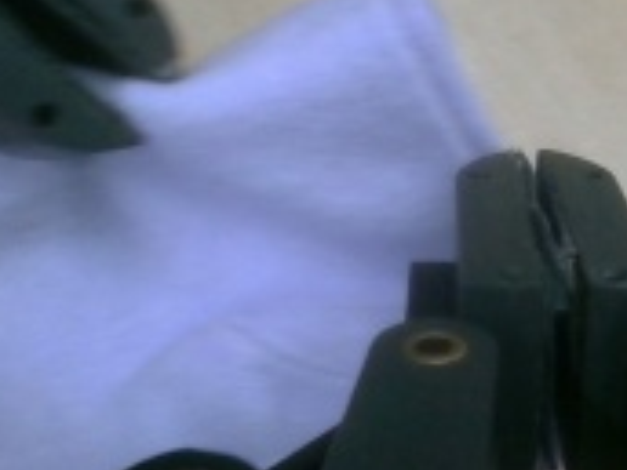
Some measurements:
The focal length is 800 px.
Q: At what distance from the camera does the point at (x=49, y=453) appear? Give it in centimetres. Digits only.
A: 10.6
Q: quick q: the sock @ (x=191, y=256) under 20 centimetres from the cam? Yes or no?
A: yes
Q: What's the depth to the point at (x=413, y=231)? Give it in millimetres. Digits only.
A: 100
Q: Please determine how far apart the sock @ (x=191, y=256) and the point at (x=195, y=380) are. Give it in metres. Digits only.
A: 0.016
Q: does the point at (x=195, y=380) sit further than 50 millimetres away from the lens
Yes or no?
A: yes
